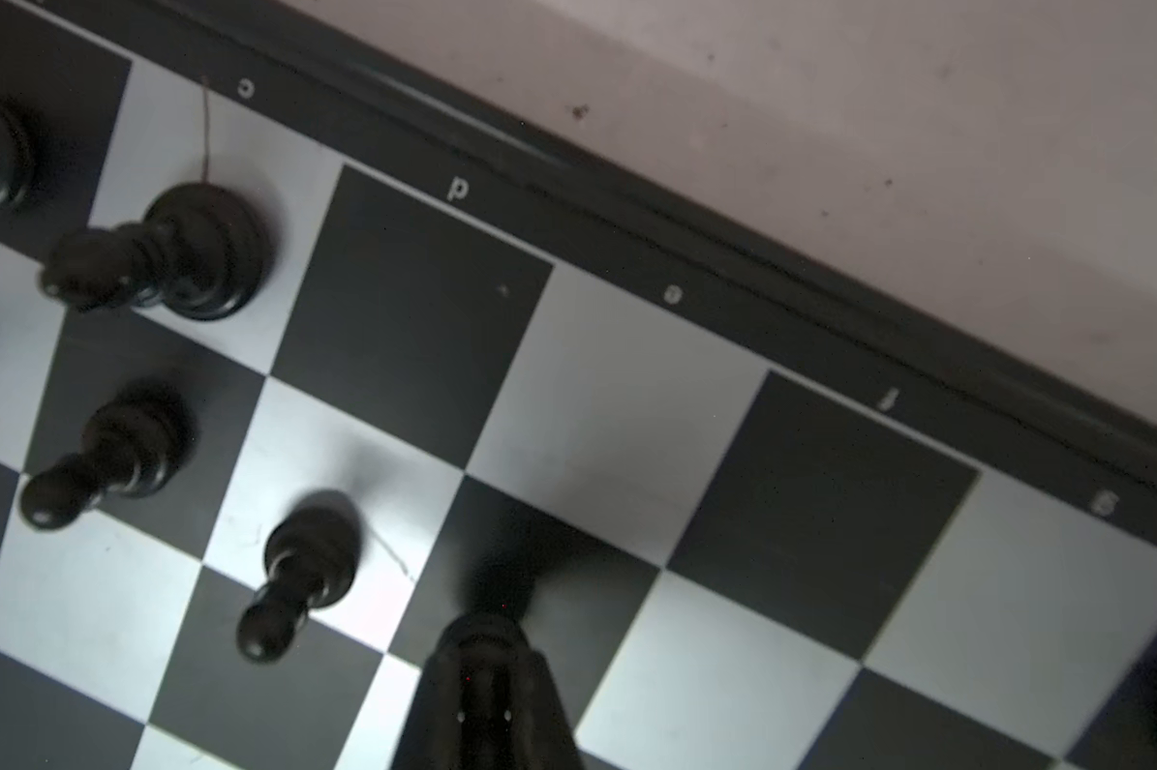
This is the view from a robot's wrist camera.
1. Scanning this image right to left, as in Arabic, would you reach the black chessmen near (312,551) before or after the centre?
after
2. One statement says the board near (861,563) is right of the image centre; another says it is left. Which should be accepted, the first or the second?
the first
